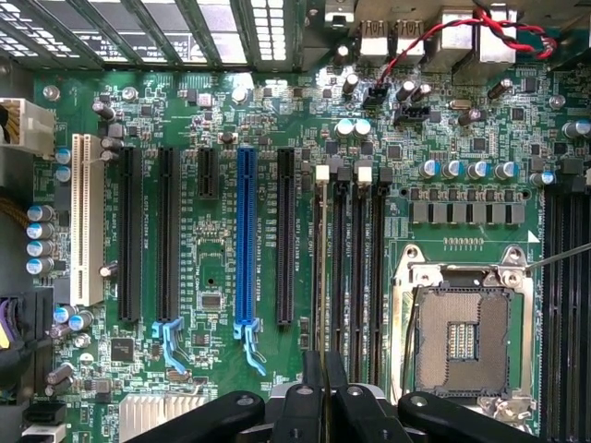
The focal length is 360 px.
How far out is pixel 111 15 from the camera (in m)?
0.147

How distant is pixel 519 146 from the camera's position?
0.196 m

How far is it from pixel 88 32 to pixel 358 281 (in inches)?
7.10

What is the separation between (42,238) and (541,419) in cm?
28.5

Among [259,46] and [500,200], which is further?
[500,200]

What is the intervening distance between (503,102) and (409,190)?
0.232 feet

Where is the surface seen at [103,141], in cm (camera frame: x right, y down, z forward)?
(-9.7, -4.3, 18.4)

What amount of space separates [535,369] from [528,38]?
0.176 metres

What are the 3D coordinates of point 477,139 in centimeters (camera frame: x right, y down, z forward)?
(9.9, -4.7, 19.5)

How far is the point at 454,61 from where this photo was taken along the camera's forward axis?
181 mm

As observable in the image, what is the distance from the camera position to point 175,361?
0.182 meters

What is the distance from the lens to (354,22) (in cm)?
17.8

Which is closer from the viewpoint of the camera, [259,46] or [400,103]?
[259,46]

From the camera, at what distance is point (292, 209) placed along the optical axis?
7.57 inches

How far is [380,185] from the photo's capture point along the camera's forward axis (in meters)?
0.180

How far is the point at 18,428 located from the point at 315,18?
258 mm

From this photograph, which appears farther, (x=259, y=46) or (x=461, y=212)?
(x=461, y=212)

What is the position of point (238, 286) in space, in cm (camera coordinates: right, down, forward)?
(-2.9, 3.1, 18.7)

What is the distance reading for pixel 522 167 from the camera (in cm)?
19.6

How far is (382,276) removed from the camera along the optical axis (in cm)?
19.4
